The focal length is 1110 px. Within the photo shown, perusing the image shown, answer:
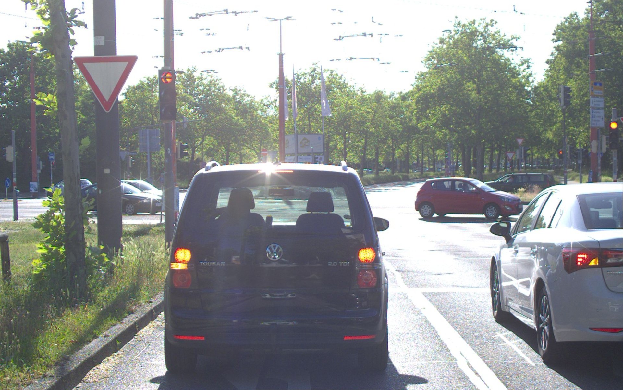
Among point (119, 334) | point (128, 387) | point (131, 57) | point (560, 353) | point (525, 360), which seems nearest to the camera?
point (128, 387)

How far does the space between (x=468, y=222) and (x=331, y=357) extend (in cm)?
2959

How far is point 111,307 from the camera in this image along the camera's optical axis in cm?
1177

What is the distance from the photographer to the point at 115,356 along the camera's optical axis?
9041mm

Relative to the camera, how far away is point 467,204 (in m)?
40.6

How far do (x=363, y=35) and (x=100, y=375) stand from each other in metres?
22.6

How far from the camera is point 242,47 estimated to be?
3276cm

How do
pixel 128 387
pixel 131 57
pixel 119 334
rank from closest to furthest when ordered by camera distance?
pixel 128 387, pixel 119 334, pixel 131 57

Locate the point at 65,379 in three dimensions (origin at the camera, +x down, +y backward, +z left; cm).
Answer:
(129, -770, 169)

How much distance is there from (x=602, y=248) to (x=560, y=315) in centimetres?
73

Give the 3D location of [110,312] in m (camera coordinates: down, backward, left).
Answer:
(1.19, -10.99, 1.97)

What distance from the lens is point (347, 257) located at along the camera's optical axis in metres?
8.01

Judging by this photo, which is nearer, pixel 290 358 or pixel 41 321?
pixel 290 358

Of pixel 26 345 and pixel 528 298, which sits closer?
pixel 26 345

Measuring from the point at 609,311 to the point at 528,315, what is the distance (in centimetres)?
223

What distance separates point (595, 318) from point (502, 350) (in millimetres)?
1714

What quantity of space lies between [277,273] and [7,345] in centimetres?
229

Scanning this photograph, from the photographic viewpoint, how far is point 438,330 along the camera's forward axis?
1124 cm

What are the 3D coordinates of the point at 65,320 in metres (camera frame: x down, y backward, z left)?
(1.17, -10.07, 2.21)

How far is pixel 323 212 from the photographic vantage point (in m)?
8.14

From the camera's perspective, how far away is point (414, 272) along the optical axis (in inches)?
707

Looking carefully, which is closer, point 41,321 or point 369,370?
point 369,370

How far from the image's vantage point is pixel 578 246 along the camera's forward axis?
334 inches
